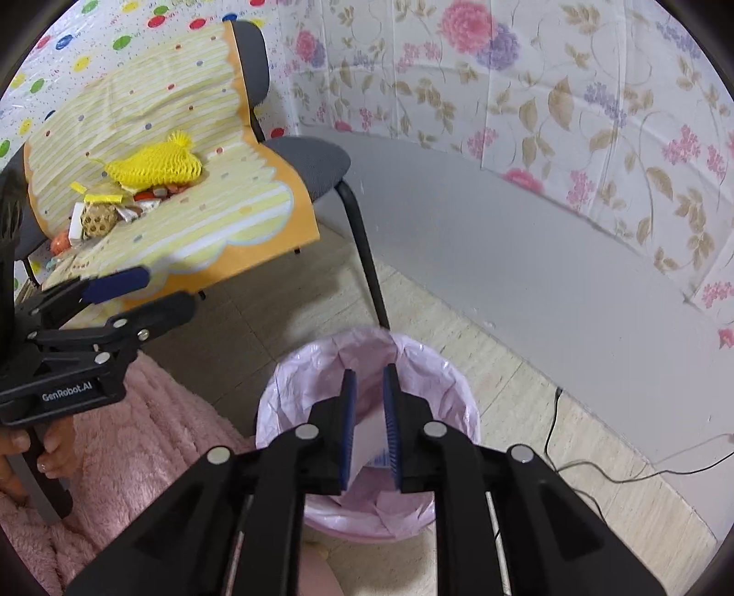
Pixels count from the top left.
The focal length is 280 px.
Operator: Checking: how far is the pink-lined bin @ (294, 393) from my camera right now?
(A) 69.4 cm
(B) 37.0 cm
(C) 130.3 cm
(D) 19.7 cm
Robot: (B) 37.0 cm
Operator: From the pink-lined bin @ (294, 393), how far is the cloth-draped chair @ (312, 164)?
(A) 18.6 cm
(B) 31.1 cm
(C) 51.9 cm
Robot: (B) 31.1 cm
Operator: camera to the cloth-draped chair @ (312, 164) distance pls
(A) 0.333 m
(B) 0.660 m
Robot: (A) 0.333 m
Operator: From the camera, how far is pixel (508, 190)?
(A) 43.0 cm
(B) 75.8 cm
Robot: (A) 43.0 cm
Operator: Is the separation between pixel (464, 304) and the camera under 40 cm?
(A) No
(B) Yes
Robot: (A) No
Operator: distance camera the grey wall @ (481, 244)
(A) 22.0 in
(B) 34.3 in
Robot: (A) 22.0 in
